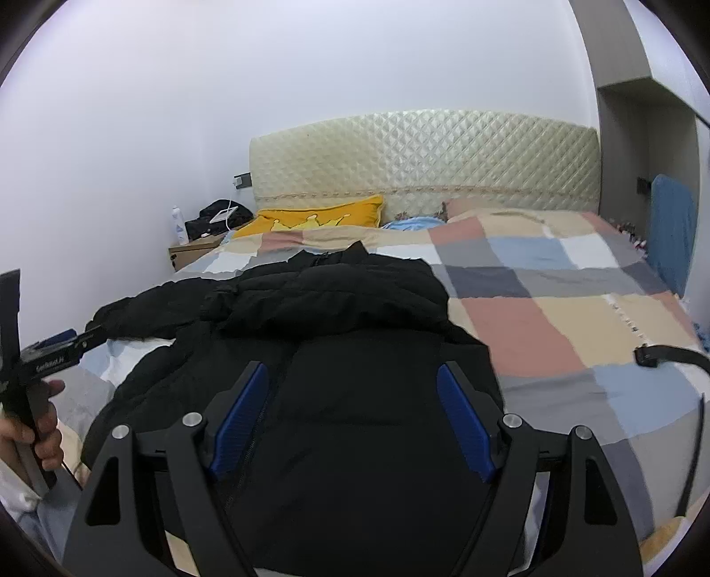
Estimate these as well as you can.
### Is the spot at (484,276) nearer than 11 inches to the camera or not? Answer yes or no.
no

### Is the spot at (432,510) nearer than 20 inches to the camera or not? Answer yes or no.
yes

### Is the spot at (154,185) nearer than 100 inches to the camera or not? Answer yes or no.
yes

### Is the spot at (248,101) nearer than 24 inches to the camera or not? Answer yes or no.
no

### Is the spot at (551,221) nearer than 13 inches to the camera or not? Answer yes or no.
no

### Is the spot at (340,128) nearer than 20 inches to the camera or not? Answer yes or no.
no

